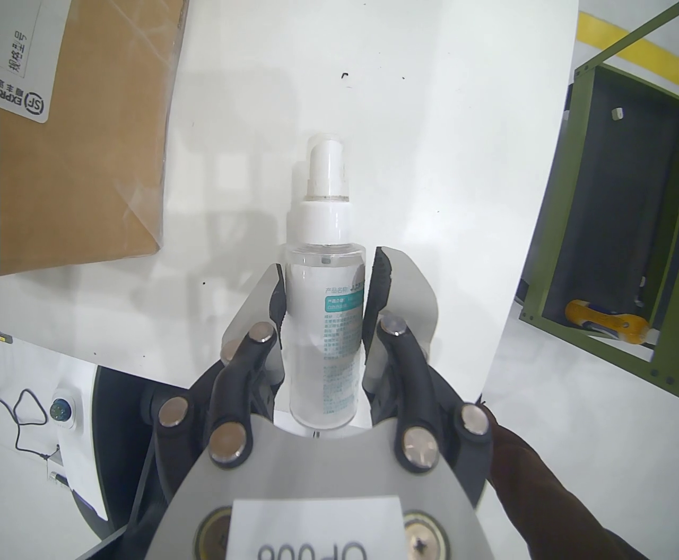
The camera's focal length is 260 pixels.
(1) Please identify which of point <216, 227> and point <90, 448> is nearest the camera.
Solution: point <216, 227>
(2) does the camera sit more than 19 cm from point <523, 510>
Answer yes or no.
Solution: yes
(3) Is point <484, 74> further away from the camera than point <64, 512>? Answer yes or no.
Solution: no
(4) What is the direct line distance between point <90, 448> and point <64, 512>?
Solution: 106 cm
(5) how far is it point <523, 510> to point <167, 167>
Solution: 74 cm
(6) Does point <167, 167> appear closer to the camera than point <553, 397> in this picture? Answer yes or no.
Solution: yes
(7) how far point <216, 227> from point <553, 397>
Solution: 119 cm
